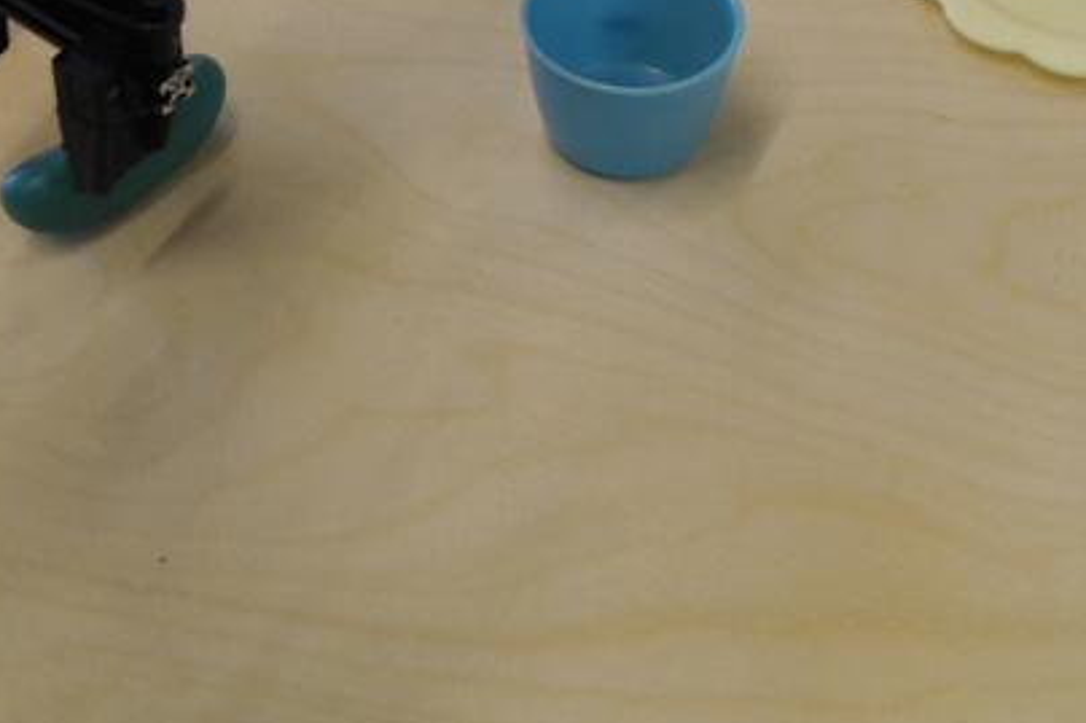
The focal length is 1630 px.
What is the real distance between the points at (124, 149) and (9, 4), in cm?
4.5
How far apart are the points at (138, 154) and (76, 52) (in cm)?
4.9
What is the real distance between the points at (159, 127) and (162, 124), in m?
0.002
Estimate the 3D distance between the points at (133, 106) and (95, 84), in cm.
1.6
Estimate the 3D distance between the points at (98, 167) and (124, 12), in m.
0.050
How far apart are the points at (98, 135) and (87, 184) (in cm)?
2.5
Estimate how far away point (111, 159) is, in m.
0.390
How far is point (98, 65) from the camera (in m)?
0.366
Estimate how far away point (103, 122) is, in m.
0.376
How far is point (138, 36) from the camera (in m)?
0.370
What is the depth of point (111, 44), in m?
0.369
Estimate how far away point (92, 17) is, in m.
0.382
